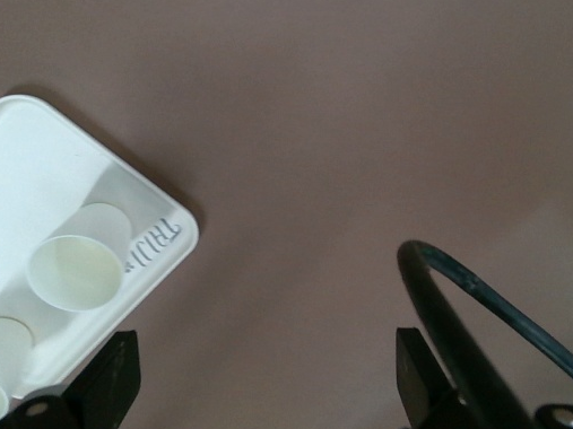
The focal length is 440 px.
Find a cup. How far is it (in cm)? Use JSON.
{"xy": [75, 270], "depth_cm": 36.9}
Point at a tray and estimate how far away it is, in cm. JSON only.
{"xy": [25, 168], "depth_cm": 39.9}
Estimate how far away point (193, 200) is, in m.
0.436
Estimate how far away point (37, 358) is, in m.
0.477
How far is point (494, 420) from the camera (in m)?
0.076
